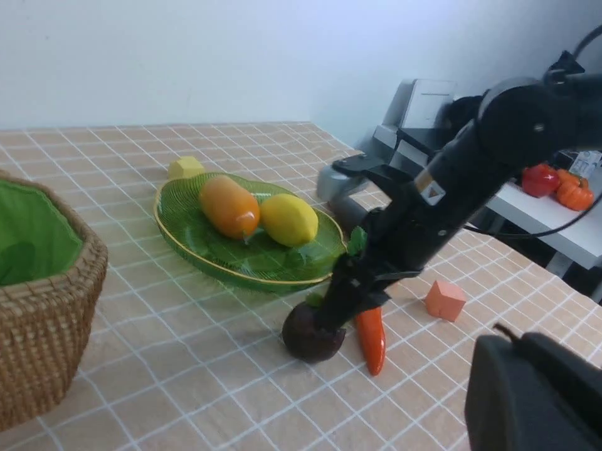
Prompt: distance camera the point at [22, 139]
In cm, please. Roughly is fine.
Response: 80

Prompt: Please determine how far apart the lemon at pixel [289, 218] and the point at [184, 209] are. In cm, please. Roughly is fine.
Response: 14

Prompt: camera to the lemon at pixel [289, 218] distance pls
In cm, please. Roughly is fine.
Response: 70

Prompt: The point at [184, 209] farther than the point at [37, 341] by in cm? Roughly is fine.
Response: 34

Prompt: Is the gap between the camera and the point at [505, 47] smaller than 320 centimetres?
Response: Yes

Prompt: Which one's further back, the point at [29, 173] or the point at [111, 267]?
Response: point at [29, 173]

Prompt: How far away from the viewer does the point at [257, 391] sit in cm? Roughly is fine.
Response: 54

